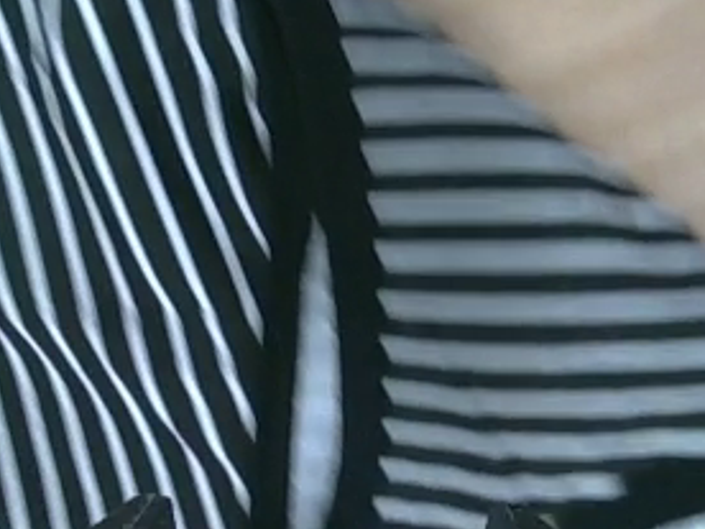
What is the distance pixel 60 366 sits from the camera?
241 mm

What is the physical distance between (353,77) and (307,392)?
69 millimetres

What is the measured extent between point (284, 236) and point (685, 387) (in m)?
0.09

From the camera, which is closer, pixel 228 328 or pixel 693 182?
pixel 693 182

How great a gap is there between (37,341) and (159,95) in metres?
0.07

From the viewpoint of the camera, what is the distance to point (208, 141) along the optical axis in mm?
223

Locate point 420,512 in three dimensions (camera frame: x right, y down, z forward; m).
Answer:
(0.016, 0.057, 0.225)

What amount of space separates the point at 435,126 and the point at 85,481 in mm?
122

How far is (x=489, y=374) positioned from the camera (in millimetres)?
217

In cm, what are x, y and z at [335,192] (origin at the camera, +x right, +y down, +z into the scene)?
(-0.4, -1.5, 21.8)

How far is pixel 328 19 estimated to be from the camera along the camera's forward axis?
0.21 m

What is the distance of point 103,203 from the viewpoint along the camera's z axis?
0.761 ft

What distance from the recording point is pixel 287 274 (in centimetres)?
22.4

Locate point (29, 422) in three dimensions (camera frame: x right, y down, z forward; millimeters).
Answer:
(-81, 40, 246)

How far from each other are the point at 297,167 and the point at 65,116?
56 mm

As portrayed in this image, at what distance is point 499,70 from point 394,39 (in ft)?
0.07

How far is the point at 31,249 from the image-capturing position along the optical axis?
0.24 m

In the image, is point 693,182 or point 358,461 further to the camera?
point 358,461

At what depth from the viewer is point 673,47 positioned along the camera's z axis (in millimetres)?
199

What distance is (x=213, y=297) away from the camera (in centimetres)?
22.9
